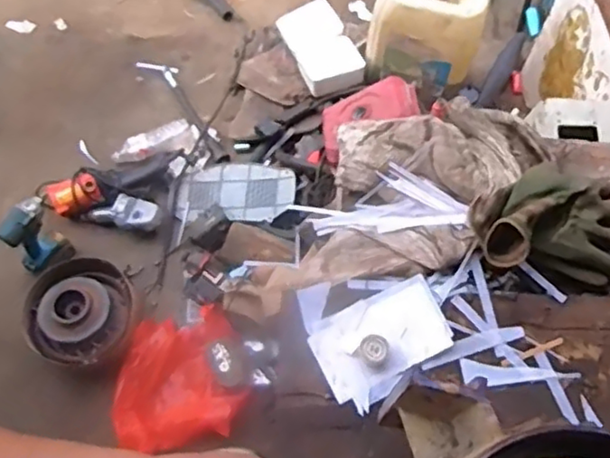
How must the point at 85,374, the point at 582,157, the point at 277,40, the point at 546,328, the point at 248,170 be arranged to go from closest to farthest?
1. the point at 546,328
2. the point at 582,157
3. the point at 85,374
4. the point at 248,170
5. the point at 277,40

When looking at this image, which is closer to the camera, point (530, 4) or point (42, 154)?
point (42, 154)

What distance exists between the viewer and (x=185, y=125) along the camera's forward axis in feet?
5.899

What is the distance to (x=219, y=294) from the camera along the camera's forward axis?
1.577 metres

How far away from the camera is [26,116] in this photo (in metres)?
1.896

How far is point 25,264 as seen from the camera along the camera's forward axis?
162.1cm

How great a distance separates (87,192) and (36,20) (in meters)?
0.815

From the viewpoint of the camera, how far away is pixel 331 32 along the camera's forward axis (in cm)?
181.9

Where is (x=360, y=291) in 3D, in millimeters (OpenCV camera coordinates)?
(64, 73, 750)

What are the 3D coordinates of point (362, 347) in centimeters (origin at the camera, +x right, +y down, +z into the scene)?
(6.4, 13.0, 70.8)

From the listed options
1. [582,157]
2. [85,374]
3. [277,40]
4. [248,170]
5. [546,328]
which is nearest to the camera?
[546,328]

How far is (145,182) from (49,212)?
262 millimetres

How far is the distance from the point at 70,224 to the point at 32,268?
15.4 cm

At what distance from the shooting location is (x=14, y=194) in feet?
5.718

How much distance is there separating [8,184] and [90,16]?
71.2 centimetres

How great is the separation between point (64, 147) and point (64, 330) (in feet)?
1.899

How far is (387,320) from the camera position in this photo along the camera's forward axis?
73.7 cm

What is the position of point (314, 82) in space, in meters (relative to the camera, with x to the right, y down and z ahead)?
(0.025, -0.399, 1.757)

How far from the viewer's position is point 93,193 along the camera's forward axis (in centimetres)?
166.6

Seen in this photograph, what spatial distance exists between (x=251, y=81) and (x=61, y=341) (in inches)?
34.72

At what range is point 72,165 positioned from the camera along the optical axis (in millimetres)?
1812

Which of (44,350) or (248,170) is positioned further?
(248,170)

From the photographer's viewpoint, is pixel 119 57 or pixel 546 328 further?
pixel 119 57
